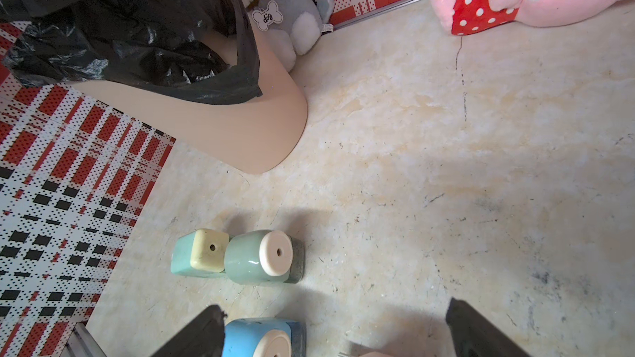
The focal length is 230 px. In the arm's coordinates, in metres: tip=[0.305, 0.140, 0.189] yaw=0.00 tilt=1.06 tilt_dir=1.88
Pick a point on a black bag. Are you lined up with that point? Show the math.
Black bag: pixel (154, 26)
Going straight down, the gripper lands at: (420, 329)
Gap right in the picture: about -0.154 m
Gap up in the picture: about 0.224 m
Picture right, in the arm's axes = (cos(yaw), sin(yaw)) = (cos(0.00), sin(0.00)) = (1.000, 0.000)
Picture up, in the arm's axes = (-sin(yaw), cos(yaw)) = (0.000, 1.000)
Move = gap right * picture right + gap up * picture up = -0.154 * (1.000, 0.000) + 0.224 * (0.000, 1.000) = (-0.154, 0.224) m
Goal = tip + move = (0.305, 0.140) + (-0.154, 0.224) = (0.151, 0.364) m
Length of the move = sqrt((-0.154)^2 + 0.224^2) = 0.272 m
Lined up (within 0.02 m)? 0.272 >= 0.02, so no
